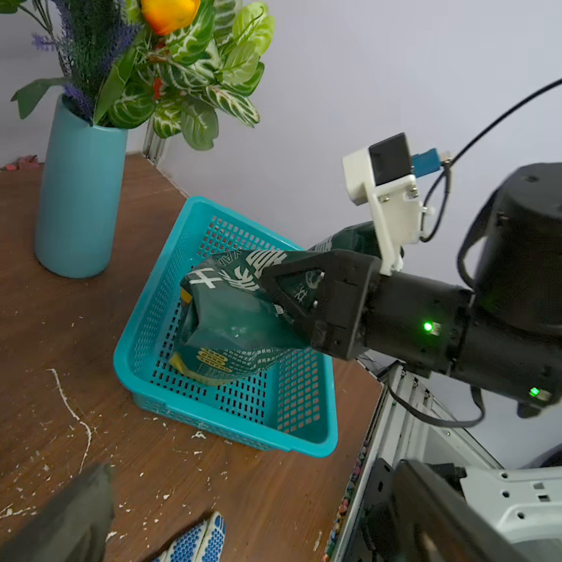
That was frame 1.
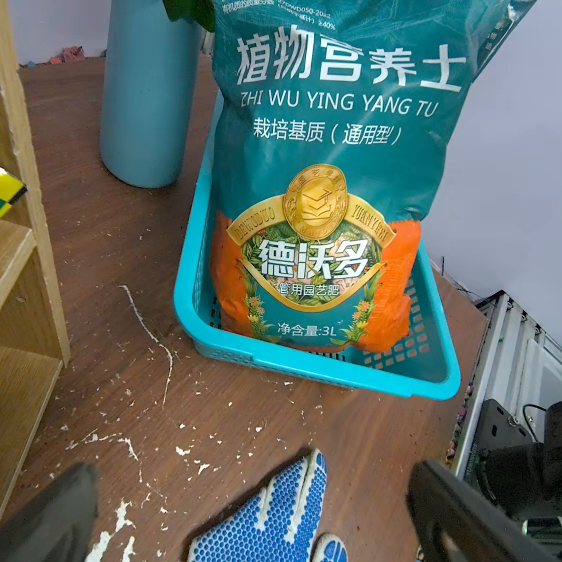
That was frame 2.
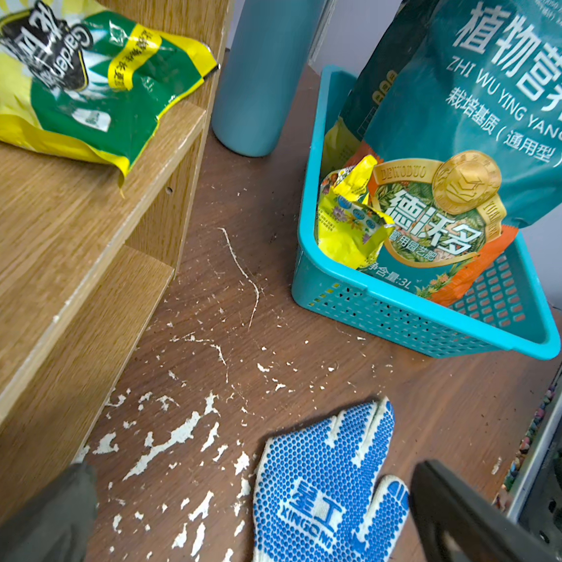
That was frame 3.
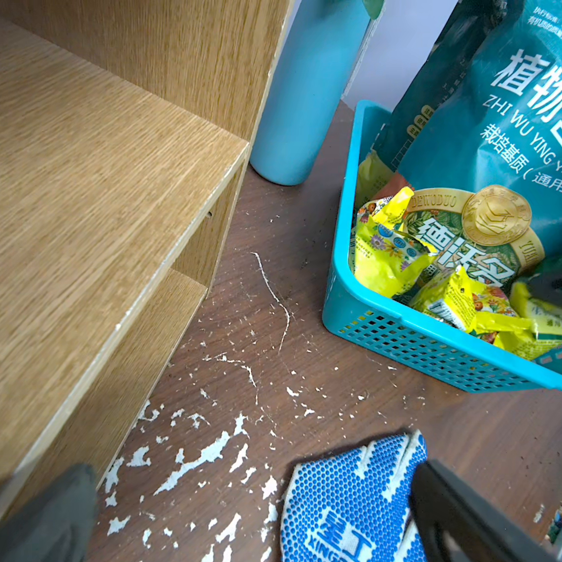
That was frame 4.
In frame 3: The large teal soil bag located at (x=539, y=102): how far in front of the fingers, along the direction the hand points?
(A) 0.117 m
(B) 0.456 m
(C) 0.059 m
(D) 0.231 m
(D)
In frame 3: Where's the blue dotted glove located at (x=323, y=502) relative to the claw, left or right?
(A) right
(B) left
(A)
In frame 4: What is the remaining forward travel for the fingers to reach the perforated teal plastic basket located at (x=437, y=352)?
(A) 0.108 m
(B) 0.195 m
(B)
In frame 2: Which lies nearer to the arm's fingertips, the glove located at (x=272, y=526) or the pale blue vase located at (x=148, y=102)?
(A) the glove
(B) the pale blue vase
(A)
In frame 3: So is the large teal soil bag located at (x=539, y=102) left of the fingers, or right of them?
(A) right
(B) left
(A)
